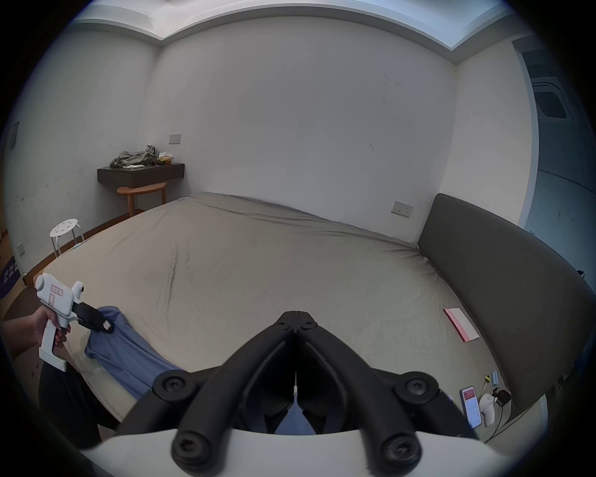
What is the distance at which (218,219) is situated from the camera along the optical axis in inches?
38.66

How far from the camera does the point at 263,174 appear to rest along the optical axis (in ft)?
4.422

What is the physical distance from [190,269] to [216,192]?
1.116 metres

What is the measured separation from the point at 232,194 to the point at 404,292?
1453 millimetres

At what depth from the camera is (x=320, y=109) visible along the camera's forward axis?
3.532 ft

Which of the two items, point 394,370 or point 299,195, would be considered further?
point 299,195

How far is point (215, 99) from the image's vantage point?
3.661ft

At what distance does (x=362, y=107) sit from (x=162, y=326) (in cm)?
161.5

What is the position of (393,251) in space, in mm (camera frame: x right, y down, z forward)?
(652, 87, 1097)

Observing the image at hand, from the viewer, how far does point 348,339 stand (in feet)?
1.454

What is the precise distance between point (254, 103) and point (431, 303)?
69.22 inches

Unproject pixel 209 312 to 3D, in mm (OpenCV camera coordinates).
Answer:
(-249, 207, 428)

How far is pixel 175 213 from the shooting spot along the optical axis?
93.7 centimetres

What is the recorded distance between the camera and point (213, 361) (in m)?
0.305

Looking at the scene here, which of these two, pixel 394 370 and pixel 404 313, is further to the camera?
pixel 404 313

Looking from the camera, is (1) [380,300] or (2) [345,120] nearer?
(1) [380,300]

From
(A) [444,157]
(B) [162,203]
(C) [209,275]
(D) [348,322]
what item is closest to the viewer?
(D) [348,322]

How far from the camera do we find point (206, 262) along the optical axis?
615 millimetres

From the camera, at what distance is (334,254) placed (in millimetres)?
891

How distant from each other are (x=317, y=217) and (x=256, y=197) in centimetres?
53.7

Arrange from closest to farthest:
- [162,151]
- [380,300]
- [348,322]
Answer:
[348,322] → [380,300] → [162,151]

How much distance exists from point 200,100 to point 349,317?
1960 millimetres

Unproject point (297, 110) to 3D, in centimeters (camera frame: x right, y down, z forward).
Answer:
(-0.5, -96.7, 110.3)
